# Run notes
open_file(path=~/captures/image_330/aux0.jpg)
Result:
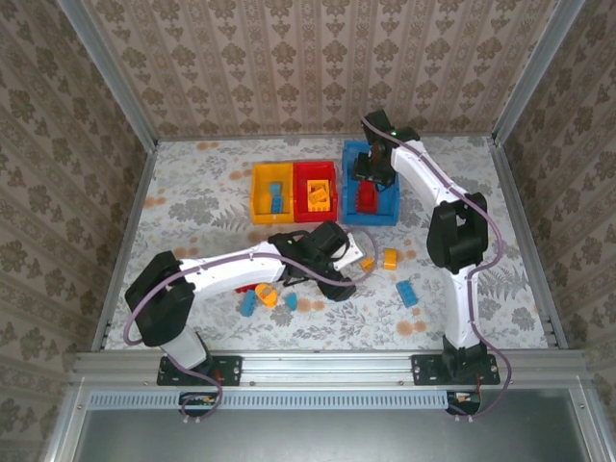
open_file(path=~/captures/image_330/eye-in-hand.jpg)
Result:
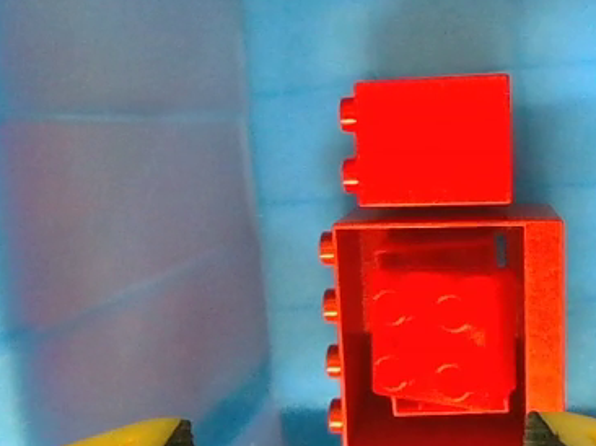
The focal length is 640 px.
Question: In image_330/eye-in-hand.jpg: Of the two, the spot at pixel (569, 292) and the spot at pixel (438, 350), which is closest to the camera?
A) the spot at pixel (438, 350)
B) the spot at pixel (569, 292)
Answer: A

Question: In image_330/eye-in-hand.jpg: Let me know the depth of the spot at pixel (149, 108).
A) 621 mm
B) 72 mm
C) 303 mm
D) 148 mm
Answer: D

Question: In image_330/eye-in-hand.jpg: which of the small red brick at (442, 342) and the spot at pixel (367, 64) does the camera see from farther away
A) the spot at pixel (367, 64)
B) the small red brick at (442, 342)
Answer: A

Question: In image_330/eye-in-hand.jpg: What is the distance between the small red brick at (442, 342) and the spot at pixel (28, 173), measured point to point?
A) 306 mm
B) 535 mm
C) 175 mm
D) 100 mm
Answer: D

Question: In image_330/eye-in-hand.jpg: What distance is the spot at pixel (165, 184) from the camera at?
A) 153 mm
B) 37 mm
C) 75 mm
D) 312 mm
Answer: A

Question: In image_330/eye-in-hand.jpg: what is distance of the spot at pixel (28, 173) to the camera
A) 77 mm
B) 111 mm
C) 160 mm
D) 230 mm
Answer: B

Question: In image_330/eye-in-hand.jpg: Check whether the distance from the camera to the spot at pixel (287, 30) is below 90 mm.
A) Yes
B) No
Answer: B

